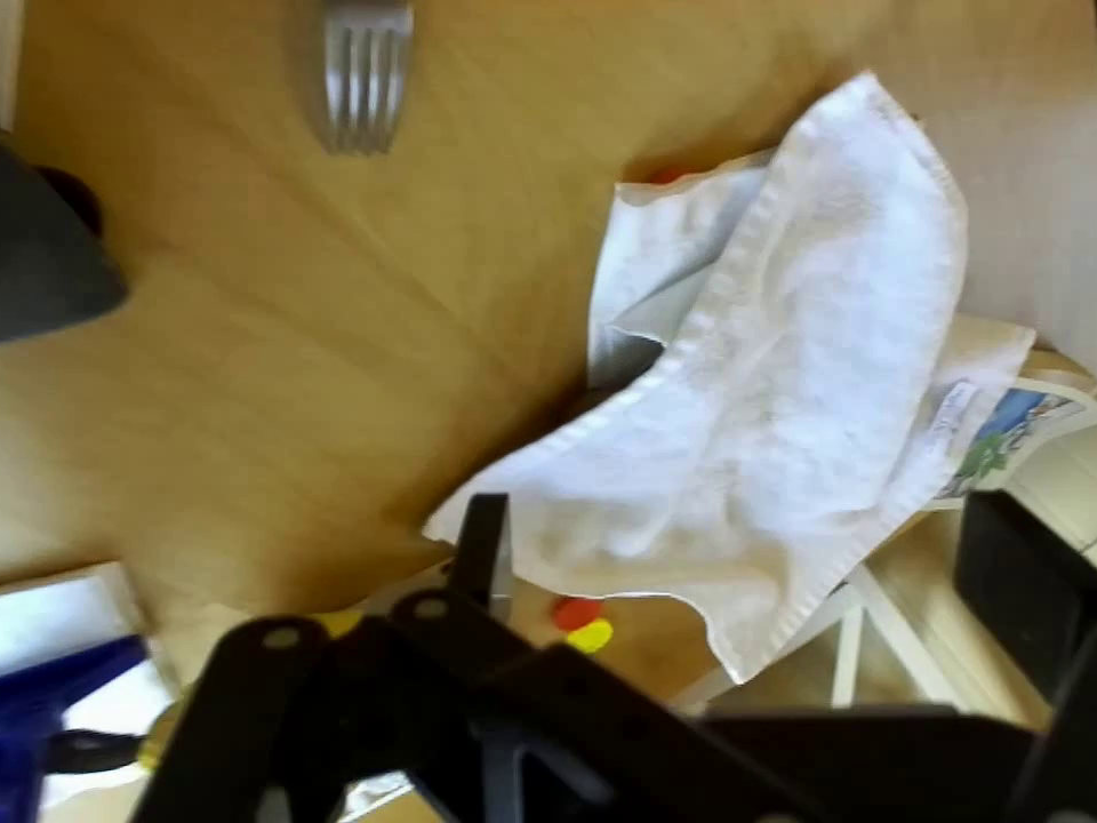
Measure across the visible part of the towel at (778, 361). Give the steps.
Actual span ≈ 29.3 cm
Opposite edges: (626, 595), (924, 137)
Apparent span = √((924 − 626)² + (595 − 137)²) = 546 px
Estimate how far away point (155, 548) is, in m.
0.390
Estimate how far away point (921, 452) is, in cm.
49.3
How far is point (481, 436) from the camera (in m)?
0.419
